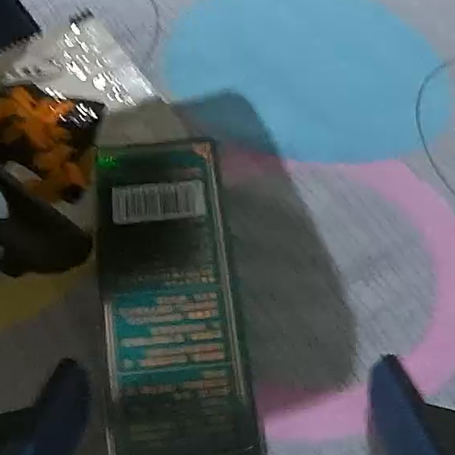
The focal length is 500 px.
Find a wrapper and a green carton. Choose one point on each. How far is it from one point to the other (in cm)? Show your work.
Wrapper: pixel (44, 101), depth ≈ 15.4 cm
Green carton: pixel (178, 336), depth ≈ 11.9 cm
Gap across the image ≈ 8.6 cm
Depth gap = 15.4 - 11.9 = 3.5 cm
Distance = √(gap across the image² + depth gap²) = √(8.6² + 3.5²) = 9.3 cm
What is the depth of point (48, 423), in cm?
8.8
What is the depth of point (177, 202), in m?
0.132
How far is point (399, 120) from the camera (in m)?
0.171
